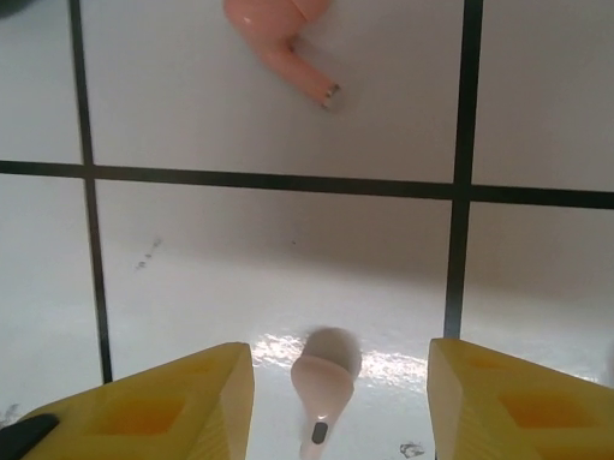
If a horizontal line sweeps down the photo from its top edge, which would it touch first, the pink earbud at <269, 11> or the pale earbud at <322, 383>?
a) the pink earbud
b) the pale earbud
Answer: a
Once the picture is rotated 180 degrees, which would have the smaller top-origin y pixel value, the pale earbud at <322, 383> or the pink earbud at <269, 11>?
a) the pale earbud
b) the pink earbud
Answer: a
